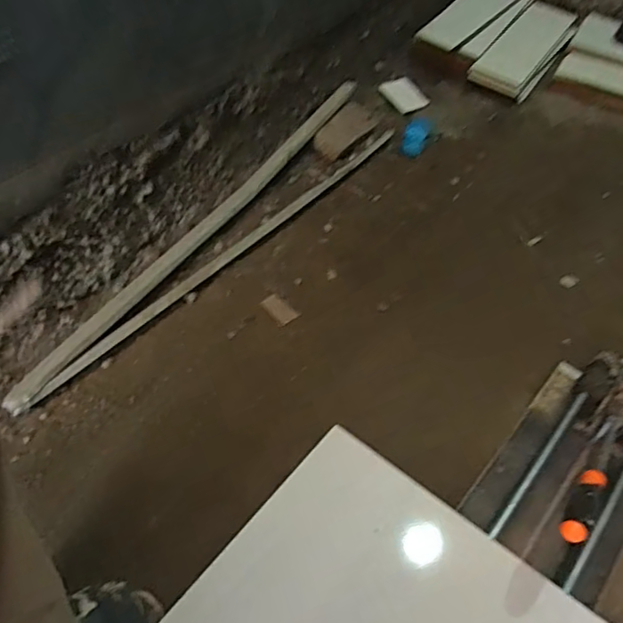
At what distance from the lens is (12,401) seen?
82.2 centimetres

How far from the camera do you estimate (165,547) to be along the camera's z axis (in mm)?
729

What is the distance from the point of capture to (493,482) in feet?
2.67

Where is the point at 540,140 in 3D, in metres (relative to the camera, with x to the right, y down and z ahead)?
(0.631, -0.471, 1.531)

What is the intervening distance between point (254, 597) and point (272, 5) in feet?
2.94

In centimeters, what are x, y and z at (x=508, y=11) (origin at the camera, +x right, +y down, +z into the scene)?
(64.0, -97.5, 180.7)

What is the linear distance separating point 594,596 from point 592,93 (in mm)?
1486

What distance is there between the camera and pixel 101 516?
2.471 ft

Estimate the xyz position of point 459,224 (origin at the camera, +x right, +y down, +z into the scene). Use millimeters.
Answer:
(338, -198, 1271)

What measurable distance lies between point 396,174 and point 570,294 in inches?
19.21

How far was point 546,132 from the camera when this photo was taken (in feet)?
5.12

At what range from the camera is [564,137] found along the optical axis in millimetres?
1546

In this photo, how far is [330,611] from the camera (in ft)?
1.96

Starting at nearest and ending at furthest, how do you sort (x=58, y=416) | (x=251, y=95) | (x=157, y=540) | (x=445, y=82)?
(x=157, y=540) → (x=58, y=416) → (x=251, y=95) → (x=445, y=82)

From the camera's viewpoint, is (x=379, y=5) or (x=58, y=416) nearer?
(x=58, y=416)

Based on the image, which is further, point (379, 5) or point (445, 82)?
point (445, 82)

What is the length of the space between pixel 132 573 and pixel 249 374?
0.35 metres

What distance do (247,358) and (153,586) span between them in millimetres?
381

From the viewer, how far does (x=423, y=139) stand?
147.8cm

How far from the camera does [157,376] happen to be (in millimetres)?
907

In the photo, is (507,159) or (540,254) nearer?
(540,254)

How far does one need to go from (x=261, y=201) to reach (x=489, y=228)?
0.52 m

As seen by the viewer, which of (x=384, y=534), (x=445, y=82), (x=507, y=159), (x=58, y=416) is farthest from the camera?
(x=445, y=82)
